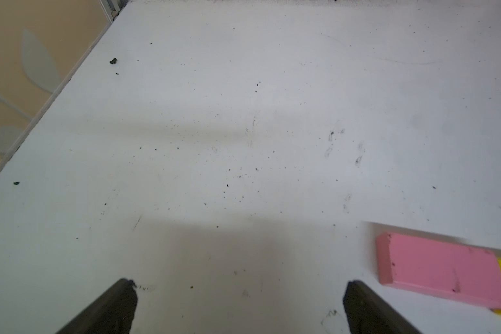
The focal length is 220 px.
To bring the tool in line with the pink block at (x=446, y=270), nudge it right.
